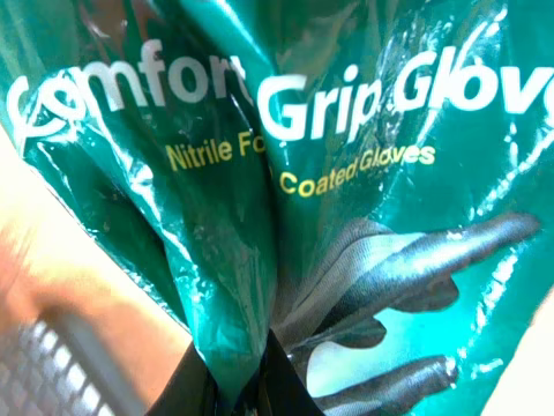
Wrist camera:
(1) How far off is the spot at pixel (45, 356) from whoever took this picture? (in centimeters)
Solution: Somewhere near 45.7 centimetres.
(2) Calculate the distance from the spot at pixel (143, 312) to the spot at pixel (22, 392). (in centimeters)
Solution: That's roughly 19.5 centimetres.
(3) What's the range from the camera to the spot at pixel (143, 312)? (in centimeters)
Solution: Looks like 40.2 centimetres.
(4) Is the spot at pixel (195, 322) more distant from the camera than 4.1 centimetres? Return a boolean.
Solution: True
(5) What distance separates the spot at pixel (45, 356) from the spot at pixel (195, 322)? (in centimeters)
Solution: Roughly 51.2 centimetres.
